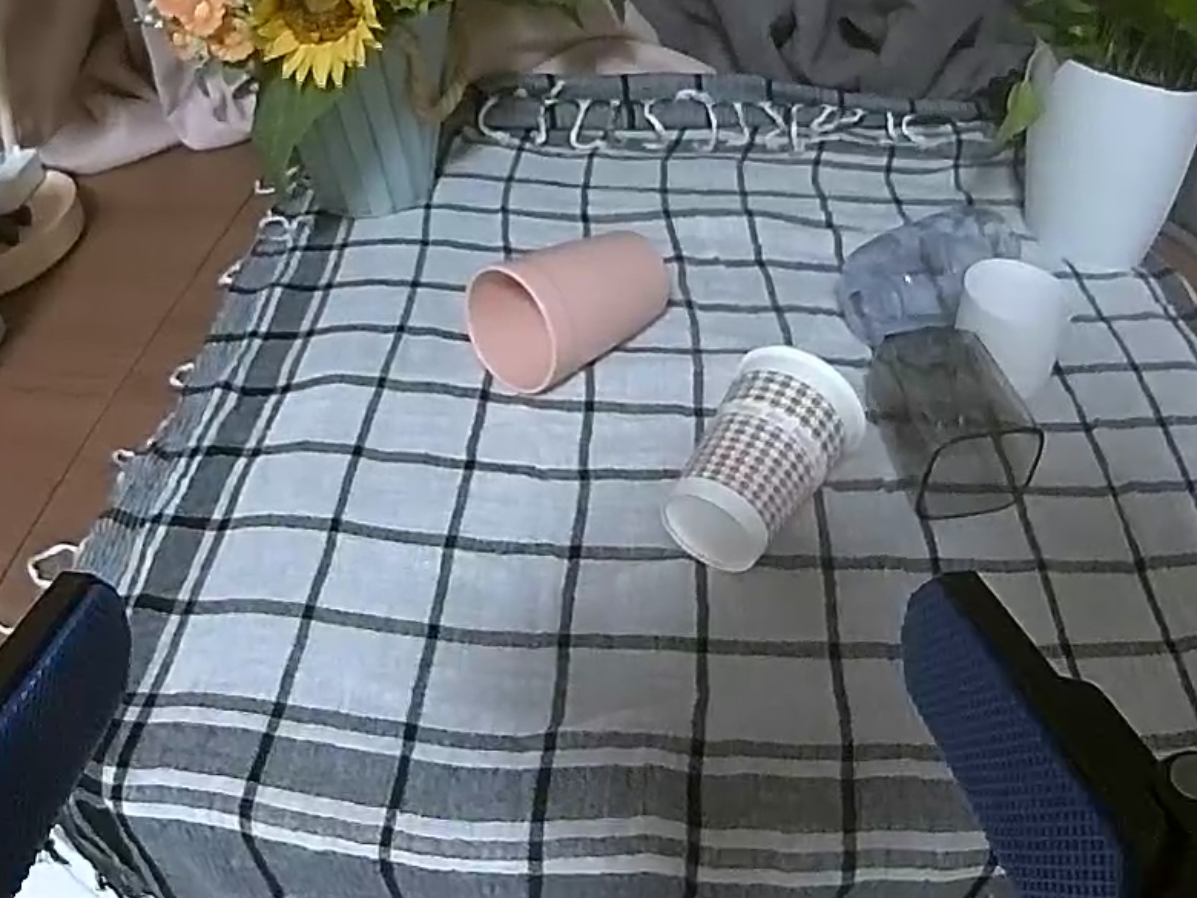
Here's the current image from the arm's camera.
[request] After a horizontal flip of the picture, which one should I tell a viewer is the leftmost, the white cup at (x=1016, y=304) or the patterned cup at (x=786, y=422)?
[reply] the white cup
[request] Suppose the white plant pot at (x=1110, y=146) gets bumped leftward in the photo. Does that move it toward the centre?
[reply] yes
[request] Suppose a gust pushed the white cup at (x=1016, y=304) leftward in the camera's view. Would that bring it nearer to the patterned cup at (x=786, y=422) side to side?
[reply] yes
